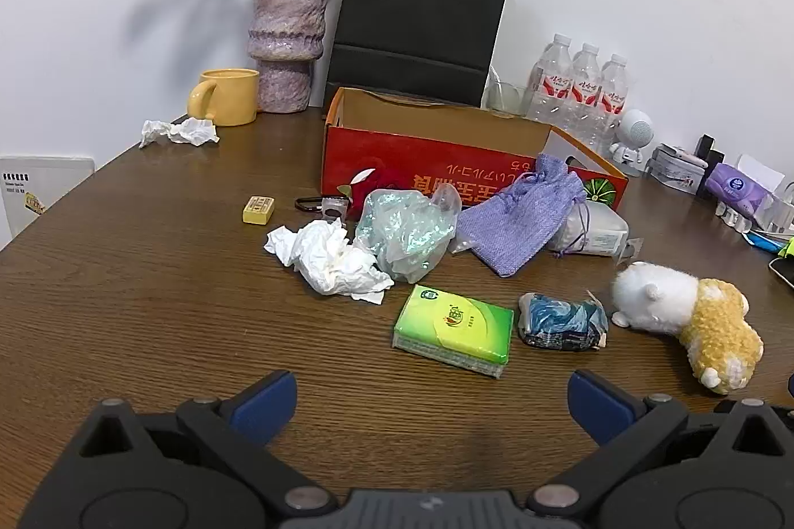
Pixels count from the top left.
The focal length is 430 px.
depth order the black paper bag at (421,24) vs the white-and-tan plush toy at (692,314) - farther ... The black paper bag
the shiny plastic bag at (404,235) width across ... 6.7 cm
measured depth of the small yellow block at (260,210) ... 33.5 cm
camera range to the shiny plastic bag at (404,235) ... 27.8 cm
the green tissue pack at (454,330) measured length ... 6.7 cm
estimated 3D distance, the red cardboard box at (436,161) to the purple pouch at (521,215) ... 9.6 cm
